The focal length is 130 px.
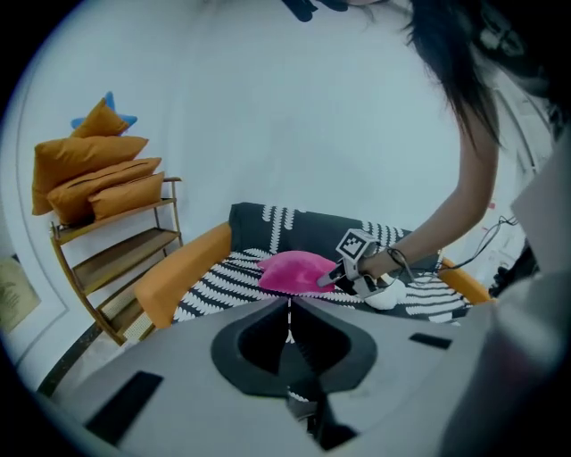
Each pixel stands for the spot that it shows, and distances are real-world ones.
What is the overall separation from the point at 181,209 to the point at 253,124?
0.781 metres

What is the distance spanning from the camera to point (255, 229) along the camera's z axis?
0.762m

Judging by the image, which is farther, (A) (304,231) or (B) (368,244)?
(A) (304,231)

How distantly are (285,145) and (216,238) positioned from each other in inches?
24.51

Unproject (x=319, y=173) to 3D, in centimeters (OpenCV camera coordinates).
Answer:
(18.6, -32.1, 72.0)

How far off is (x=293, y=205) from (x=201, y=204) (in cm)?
64.1

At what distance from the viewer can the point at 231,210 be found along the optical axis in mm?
773

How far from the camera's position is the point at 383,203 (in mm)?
731

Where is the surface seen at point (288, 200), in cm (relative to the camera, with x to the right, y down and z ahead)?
(0.9, -17.5, 78.3)

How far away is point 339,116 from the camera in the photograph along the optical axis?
59.6 centimetres

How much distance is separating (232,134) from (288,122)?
340 millimetres

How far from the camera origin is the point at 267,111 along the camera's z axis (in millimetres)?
618

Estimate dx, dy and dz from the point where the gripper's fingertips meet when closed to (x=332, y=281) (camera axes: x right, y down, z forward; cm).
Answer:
(11.0, 8.2, 21.7)

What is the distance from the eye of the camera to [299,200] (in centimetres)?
77.9

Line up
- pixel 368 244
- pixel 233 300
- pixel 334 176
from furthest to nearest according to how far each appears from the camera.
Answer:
pixel 334 176 → pixel 233 300 → pixel 368 244

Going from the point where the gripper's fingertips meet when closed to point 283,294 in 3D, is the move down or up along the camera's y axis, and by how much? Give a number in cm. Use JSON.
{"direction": "down", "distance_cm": 20.3}

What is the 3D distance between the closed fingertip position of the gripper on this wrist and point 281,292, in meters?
0.444

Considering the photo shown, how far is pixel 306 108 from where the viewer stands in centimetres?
59.8

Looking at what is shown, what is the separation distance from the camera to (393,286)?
52.2cm

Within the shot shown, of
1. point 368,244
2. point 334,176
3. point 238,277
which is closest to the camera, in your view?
point 368,244

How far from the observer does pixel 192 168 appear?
0.753 m

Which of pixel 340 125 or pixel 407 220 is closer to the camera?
pixel 340 125

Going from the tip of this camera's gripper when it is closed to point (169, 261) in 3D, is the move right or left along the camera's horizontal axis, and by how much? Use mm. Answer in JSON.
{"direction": "left", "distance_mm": 415}

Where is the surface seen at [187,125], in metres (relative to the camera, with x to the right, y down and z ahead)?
(-0.678, -0.714, 0.651)

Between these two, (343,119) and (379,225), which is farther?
(379,225)

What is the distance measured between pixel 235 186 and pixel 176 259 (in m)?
0.544

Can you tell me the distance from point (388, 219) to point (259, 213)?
0.828 metres
